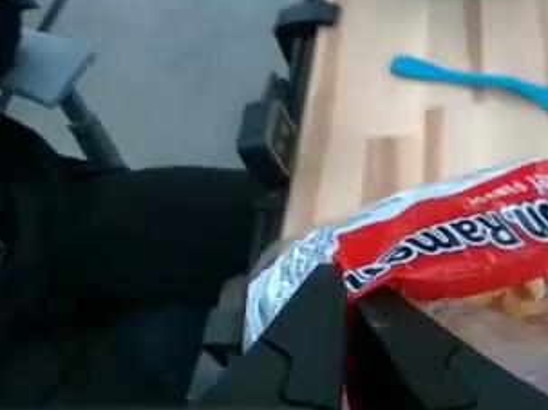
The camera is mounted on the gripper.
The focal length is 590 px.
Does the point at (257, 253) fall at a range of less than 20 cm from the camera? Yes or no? No
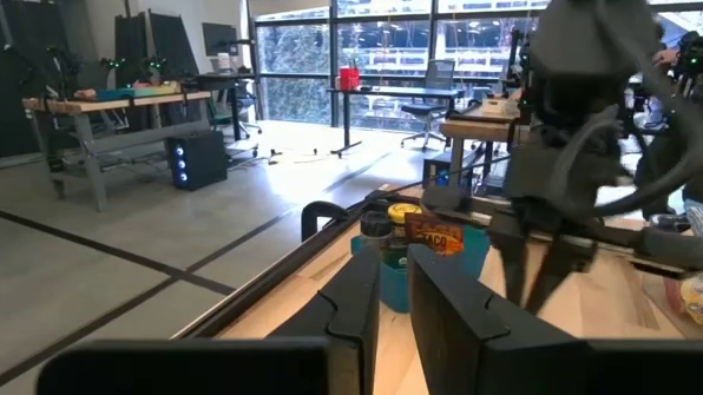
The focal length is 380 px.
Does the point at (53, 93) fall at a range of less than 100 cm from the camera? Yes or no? No
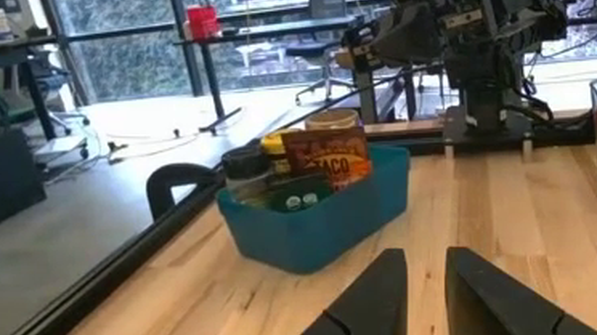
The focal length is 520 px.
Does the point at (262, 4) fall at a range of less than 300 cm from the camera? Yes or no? No
